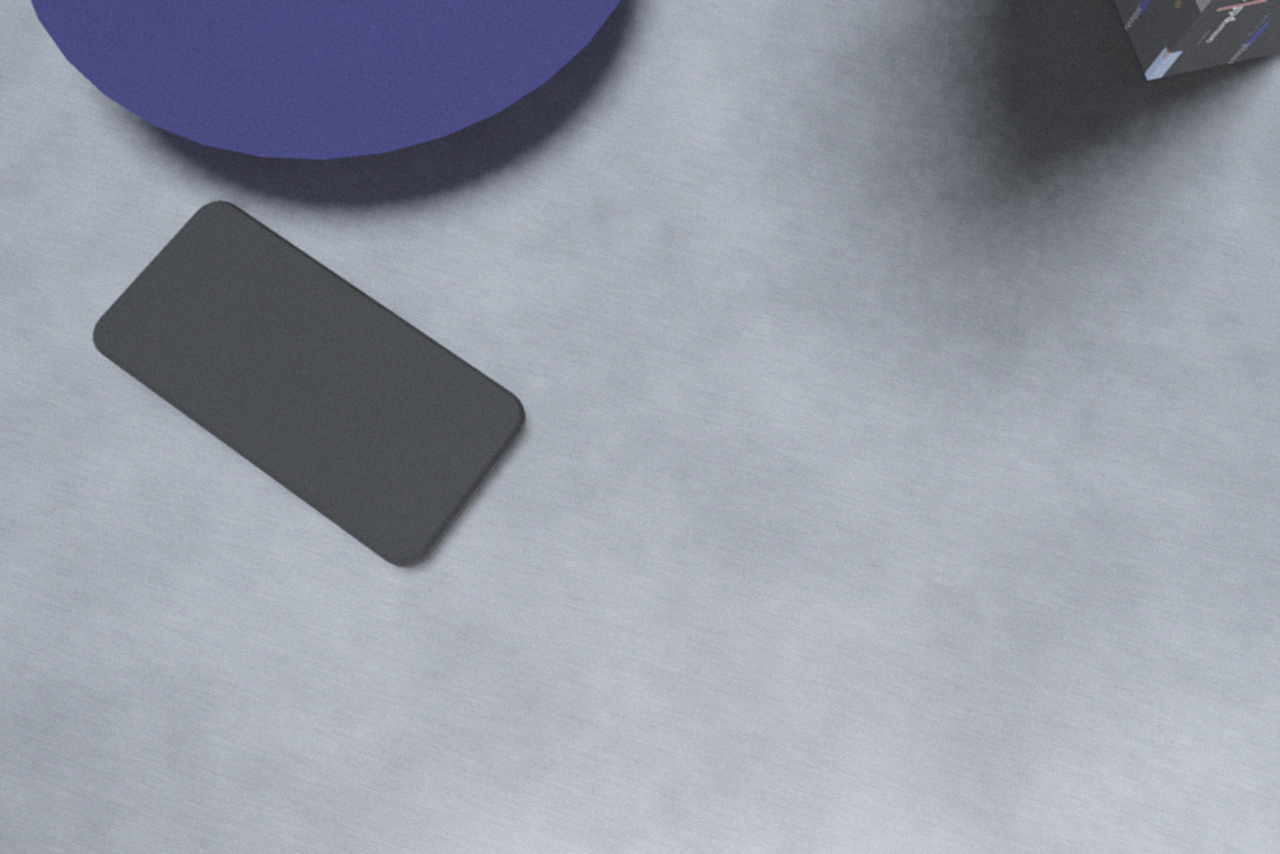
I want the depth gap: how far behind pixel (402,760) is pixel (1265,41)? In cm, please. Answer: 6.6
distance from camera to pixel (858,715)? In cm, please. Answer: 34.7
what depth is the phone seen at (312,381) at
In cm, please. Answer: 37.0
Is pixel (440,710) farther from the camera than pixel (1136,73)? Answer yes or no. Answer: no
